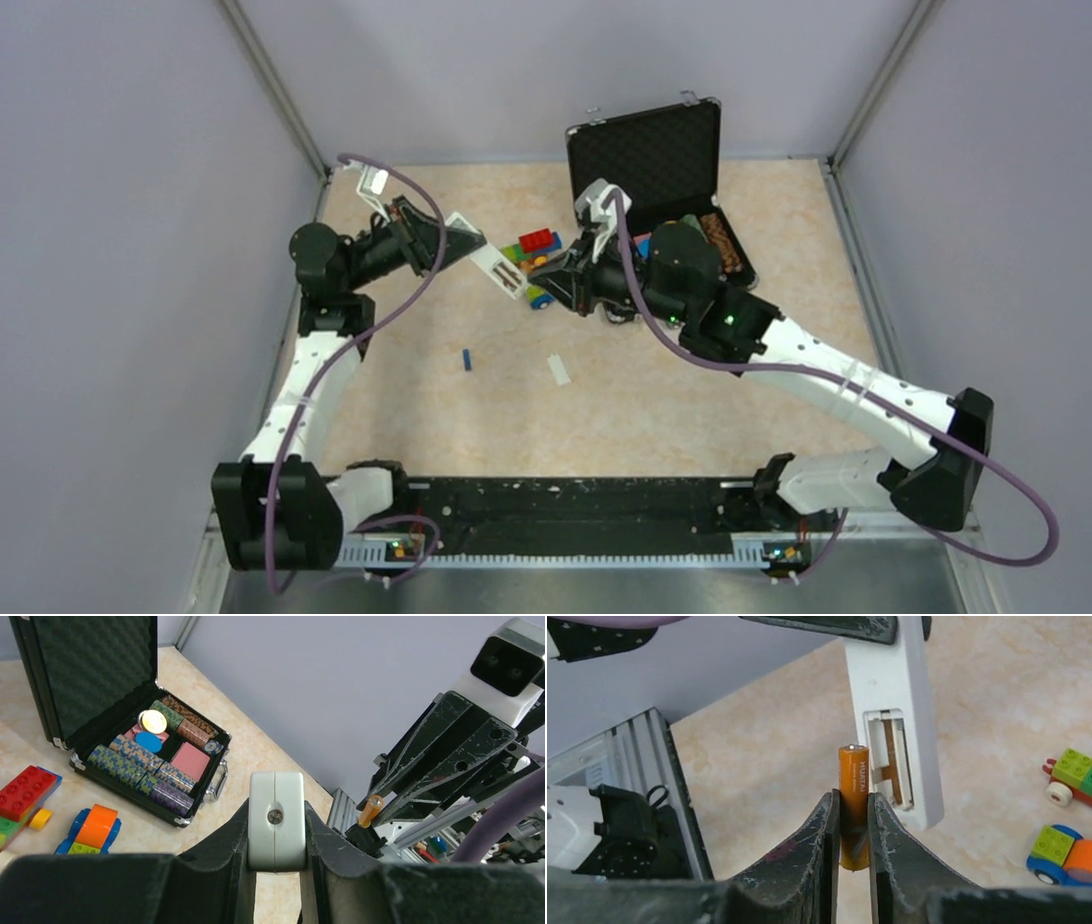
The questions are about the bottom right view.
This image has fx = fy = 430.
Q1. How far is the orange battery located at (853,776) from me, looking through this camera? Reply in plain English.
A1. From where the picture was taken, the orange battery located at (853,776) is about 14.2 cm away.

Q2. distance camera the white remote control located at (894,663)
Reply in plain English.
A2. In this image, the depth of the white remote control located at (894,663) is roughly 18.8 cm.

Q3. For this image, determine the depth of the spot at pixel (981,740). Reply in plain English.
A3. The depth of the spot at pixel (981,740) is 53.2 cm.

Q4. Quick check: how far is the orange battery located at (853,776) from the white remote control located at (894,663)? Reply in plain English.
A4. The estimated distance from the white remote control located at (894,663) to the orange battery located at (853,776) is 7.2 cm.

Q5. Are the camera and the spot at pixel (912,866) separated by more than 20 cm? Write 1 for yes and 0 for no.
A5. 0

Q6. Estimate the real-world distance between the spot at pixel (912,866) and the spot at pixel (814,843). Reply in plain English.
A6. Taking depth into account, the spot at pixel (912,866) and the spot at pixel (814,843) are 2.5 cm apart.

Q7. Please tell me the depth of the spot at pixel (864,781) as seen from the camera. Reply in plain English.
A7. In camera coordinates, the spot at pixel (864,781) has a depth of 14.3 cm.

